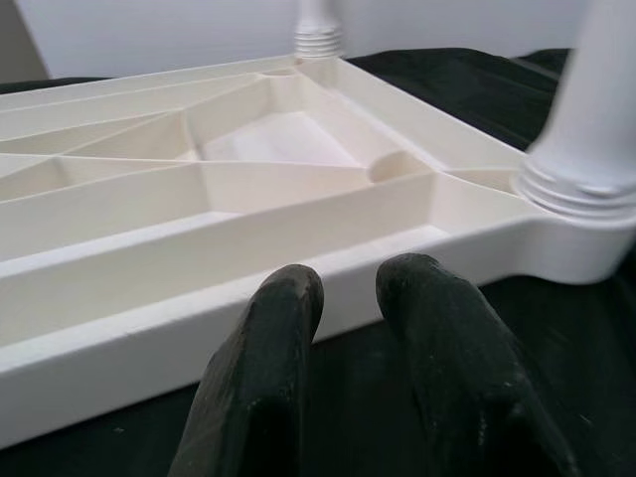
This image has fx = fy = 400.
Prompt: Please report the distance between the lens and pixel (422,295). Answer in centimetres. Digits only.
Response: 7.6

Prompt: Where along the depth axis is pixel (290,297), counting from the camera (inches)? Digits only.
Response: 2.8

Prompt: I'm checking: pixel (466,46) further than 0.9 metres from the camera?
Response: no

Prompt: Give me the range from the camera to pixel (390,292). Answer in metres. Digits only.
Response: 0.090

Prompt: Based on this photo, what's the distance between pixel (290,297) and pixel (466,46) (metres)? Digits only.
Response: 0.481

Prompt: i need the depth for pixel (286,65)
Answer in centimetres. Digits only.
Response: 41.9

